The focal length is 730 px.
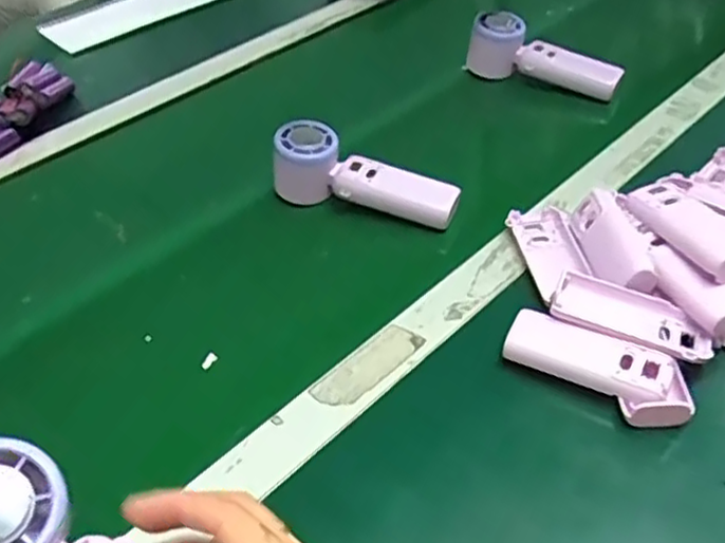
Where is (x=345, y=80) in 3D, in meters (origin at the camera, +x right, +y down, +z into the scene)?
(-0.030, -0.328, 1.252)

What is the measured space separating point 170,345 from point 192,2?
0.546 m

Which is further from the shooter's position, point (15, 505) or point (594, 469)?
point (594, 469)

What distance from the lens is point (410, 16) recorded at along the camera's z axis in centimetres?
113.5

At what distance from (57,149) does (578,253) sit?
0.521 m

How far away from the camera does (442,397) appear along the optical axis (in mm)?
487

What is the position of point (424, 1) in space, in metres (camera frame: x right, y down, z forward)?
(0.094, -0.410, 1.107)

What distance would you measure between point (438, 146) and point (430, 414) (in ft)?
2.989

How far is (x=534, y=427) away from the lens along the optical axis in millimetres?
469

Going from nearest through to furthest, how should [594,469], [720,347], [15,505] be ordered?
[15,505], [594,469], [720,347]

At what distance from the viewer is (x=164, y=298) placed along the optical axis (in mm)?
633

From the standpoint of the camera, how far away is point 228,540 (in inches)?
12.43

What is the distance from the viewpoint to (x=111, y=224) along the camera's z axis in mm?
641

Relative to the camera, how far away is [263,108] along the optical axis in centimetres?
124.6

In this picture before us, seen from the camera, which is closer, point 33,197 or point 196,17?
point 33,197

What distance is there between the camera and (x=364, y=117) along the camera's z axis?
129.2 centimetres

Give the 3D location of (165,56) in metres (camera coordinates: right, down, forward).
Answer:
(-0.267, -0.291, 0.987)

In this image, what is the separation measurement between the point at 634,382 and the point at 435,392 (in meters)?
0.127

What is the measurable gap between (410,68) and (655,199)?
74.5cm

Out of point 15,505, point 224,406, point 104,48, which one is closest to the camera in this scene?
point 15,505

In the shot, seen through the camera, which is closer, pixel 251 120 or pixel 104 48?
pixel 104 48

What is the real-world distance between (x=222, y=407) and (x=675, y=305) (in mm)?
387

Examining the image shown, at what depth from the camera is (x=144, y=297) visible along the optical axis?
62.9 cm
